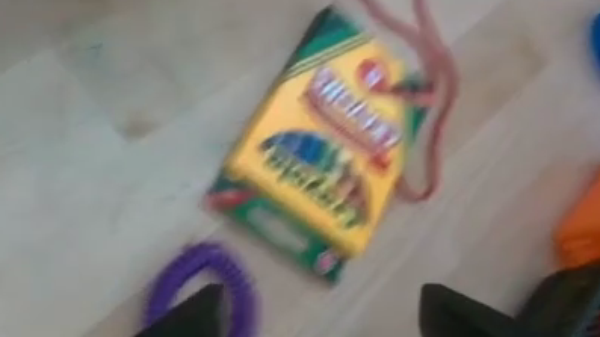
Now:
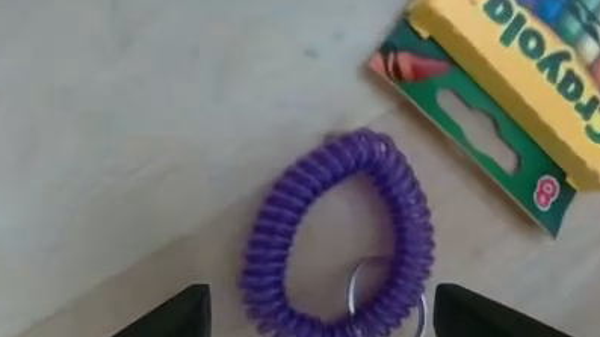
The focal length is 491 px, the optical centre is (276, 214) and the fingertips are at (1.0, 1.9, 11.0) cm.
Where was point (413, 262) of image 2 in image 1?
[252, 314]
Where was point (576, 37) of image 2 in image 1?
[324, 170]
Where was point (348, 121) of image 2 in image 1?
[196, 236]
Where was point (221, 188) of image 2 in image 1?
[120, 289]
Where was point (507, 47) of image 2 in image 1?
[284, 182]
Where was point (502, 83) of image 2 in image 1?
[285, 203]
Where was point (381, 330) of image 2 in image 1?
out of view
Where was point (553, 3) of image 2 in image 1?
[308, 153]
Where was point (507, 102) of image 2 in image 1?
[290, 212]
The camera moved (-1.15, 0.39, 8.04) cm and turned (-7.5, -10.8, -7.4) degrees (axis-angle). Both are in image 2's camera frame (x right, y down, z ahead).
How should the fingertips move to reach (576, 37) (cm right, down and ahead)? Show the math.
In image 1: (324, 170)
Lens distortion: small
With the camera's turn undone = (324, 170) rotated by (7.5, 10.8, 7.4) degrees = (432, 114)
Shift in x = 432 - 576 = -144 px
Pixels from centre = 432 - 276 = 156 px
Depth = (focal length * move right - pixels from centre * move ahead) / shift = (491 * (-1.15) - 156 * 8.04) / (-144) = (-564.65 - 1254.24) / (-144) = -1818.89 / (-144) = 12.6 cm
Right of the camera = (x - centre x) * depth / focal length = (576 - 276) * 12.6 / 491 = 7.7 cm
Down from the camera = (y - centre y) * depth / focal length = (37 - 214) * 12.6 / 491 = -4.5 cm
From the fingertips = (right, down, depth) - fingertips = (7.7, -4.5, 12.6) - (1.0, 1.9, 11.0) = (6.7, -6.4, 1.6) cm
Between the fingers? no
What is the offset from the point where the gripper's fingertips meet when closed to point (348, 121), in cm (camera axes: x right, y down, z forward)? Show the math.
In image 1: (196, 236)
Lens distortion: small
With the camera's turn undone = (196, 236) rotated by (7.5, 10.8, 7.4) degrees = (291, 167)
Shift in x = 291 - 348 = -57 px
Pixels from centre = 291 - 276 = 15 px
Depth = (focal length * move right - pixels from centre * move ahead) / shift = (491 * (-1.15) - 15 * 8.04) / (-57) = (-564.65 - 120.6) / (-57) = -685.25 / (-57) = 12.0 cm
Right of the camera = (x - centre x) * depth / focal length = (348 - 276) * 12.0 / 491 = 1.8 cm
Down from the camera = (y - centre y) * depth / focal length = (121 - 214) * 12.0 / 491 = -2.3 cm
From the fingertips = (right, down, depth) - fingertips = (1.8, -2.3, 12.0) - (1.0, 1.9, 11.0) = (0.8, -4.2, 1.0) cm
Between the fingers? no
